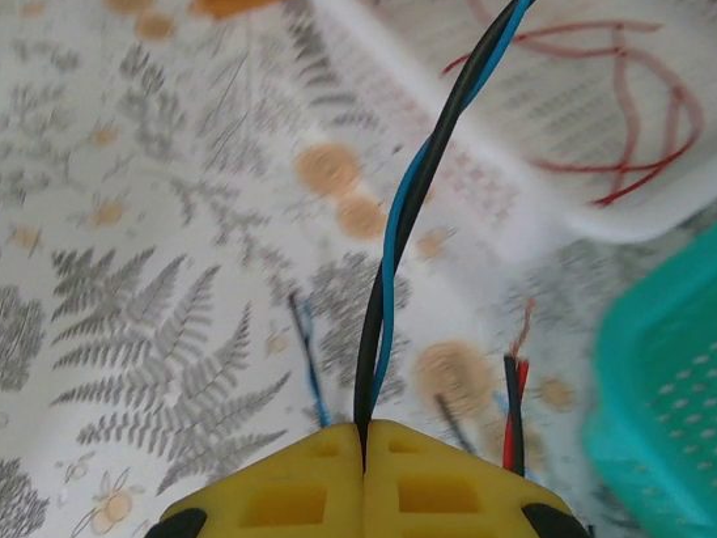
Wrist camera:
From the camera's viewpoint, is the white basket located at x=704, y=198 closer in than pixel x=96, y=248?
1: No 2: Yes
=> 2
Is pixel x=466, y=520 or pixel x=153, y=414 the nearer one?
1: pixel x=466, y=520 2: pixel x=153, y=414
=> 1
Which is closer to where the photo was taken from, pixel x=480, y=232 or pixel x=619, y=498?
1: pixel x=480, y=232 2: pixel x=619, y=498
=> 2
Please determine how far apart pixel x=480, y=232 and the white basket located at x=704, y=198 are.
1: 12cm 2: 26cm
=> 1
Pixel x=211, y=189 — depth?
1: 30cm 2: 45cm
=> 1
